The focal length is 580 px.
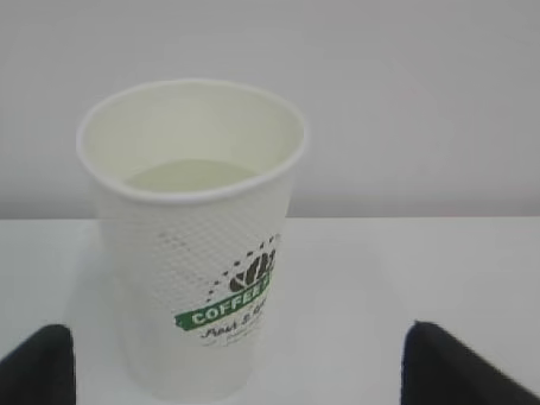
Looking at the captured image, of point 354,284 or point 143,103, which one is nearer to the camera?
point 143,103

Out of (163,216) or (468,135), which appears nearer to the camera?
(163,216)

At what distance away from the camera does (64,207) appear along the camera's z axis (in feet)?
1.26

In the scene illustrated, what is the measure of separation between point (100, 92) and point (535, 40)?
0.25m

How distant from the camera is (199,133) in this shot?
0.25 metres

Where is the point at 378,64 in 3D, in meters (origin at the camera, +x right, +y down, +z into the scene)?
(0.062, -0.080, 0.348)

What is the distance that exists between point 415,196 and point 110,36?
22.6 cm

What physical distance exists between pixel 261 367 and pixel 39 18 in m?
0.22

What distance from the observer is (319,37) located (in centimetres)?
33.4

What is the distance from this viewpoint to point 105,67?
330 mm

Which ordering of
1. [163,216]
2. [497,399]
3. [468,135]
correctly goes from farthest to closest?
1. [468,135]
2. [163,216]
3. [497,399]

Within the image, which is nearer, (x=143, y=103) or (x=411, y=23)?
(x=143, y=103)

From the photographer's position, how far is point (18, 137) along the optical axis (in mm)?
350

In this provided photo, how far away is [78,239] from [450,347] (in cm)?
28.0

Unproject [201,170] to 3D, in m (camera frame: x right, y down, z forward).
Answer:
(-0.030, -0.014, 0.251)

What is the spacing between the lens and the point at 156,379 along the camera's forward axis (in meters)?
0.24

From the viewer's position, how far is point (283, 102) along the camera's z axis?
232mm

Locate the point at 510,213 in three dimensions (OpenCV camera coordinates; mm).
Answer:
(169, 8, 429)

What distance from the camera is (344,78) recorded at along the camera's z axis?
0.35m

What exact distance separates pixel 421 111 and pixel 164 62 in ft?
0.53

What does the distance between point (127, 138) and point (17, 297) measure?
12.7 centimetres

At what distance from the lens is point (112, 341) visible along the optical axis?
10.89 inches

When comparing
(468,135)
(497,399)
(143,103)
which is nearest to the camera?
(497,399)
